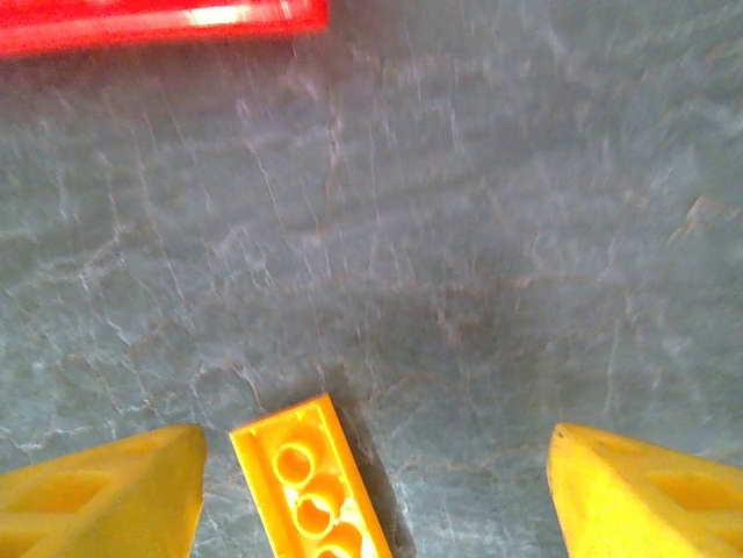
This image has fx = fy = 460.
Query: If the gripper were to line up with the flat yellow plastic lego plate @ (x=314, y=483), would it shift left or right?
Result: Left!
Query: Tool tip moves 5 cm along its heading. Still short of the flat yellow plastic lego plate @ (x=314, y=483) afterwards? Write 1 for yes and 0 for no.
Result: 0
